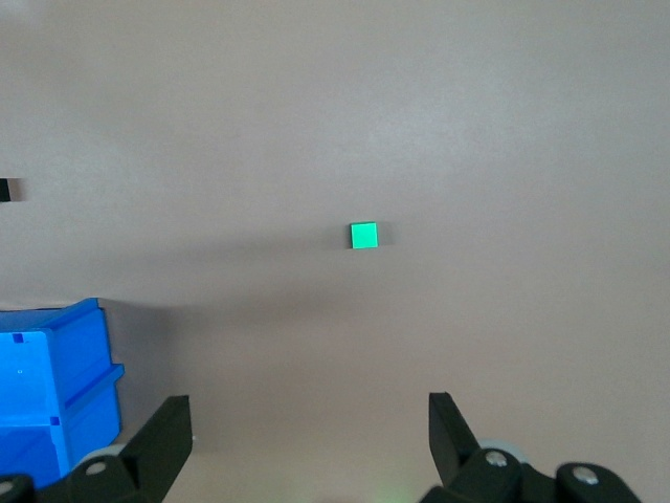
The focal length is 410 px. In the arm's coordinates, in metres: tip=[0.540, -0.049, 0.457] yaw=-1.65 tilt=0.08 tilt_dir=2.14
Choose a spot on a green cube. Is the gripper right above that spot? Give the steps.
Green cube: pixel (363, 236)
Where the gripper would land: (347, 241)
Gap right in the image ≈ 0.024 m
Gap up in the image ≈ 0.012 m
Image right, in the arm's axes = (cos(yaw), sin(yaw)) = (cos(-1.65), sin(-1.65)) = (-0.079, -0.997)
Image up, in the arm's axes = (-sin(yaw), cos(yaw)) = (0.997, -0.079)
Move = gap right · image right + gap up · image up = 0.024 · (-0.079, -0.997) + 0.012 · (0.997, -0.079) = (0.010, -0.025) m
New position = tip + move = (0.540, -0.049) + (0.010, -0.025) = (0.550, -0.074) m
Length of the move = √(0.010² + (-0.025)²) = 0.027 m
Lined up (within 0.02 m)? 0.027 ≥ 0.02, so no
